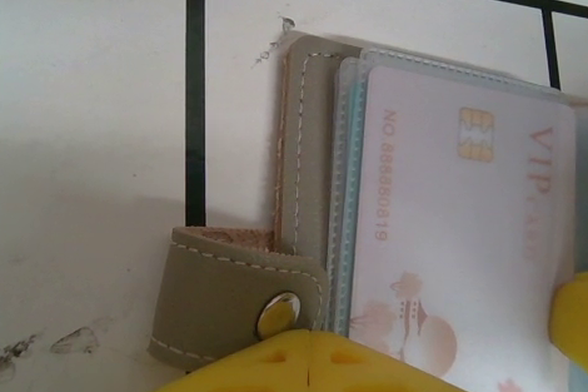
- Which way is the pale pink VIP card at (461, 236) from the fingertips, left or right, and how far? Report lengths in centimetres. No need to be exact.
- From here, 3 cm to the right.
- what's the side-to-side gap from the fingers to the white tiles at (54, 60)
Report lengths in centimetres. No need to be exact.
- Something like 5 cm to the left.
- To aim at the grey-brown card holder at (306, 148), where should the TCP go, across and up or down? Report lengths in centimetres. No need to be exact.
- The move is 0 cm to the left and 3 cm up.
- How far above or below the gripper's pointing line is the white tiles at (54, 60) in the wrist camera image? Report lengths in centimetres. No need to be exact.
- You need 5 cm up.
- Homework: given the wrist camera view, must the robot's hand move up or down to point directly at the pale pink VIP card at (461, 236)?
- Head up to aim at the pale pink VIP card at (461, 236).
